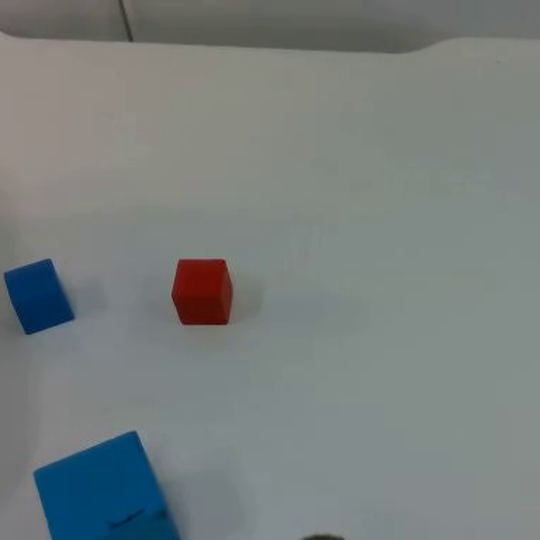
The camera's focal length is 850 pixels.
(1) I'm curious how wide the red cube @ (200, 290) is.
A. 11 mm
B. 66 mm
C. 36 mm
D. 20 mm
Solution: C. 36 mm
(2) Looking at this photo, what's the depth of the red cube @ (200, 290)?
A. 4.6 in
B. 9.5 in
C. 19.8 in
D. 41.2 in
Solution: C. 19.8 in
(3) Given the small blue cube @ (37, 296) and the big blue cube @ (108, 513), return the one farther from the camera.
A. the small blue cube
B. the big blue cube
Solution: A. the small blue cube
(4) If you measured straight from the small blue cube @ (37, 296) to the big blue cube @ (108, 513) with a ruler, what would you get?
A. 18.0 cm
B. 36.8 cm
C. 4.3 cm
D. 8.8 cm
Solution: A. 18.0 cm
